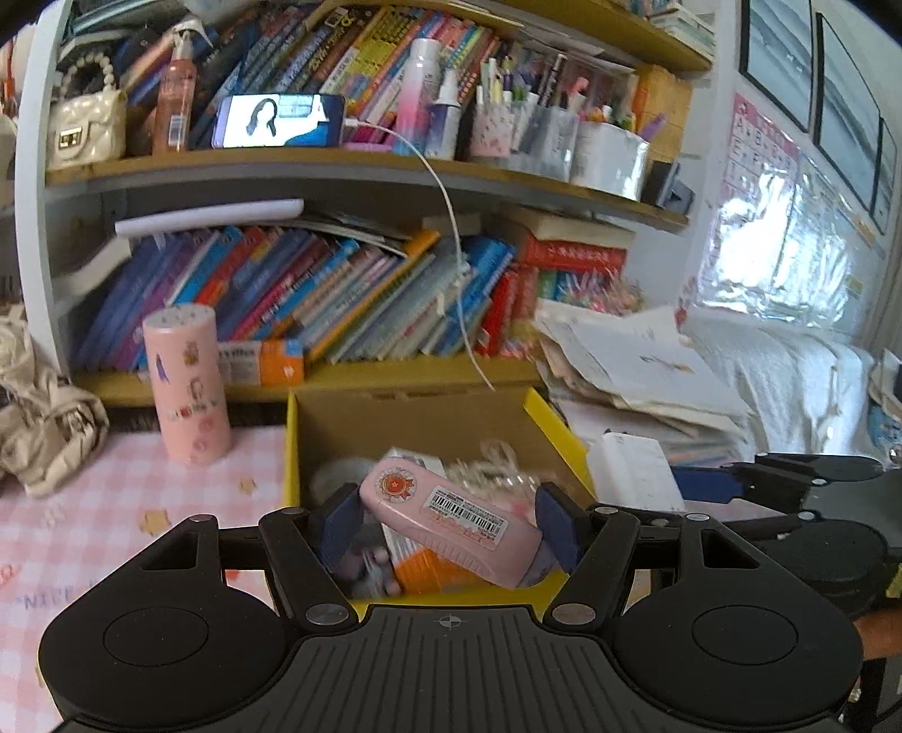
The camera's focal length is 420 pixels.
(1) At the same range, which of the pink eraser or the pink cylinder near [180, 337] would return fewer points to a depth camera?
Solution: the pink eraser
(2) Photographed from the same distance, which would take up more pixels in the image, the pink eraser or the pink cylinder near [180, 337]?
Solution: the pink cylinder
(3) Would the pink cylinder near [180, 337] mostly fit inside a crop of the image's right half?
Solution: no
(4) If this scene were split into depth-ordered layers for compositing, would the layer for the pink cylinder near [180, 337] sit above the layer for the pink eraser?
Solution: no
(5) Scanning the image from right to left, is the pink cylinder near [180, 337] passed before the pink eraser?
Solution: no
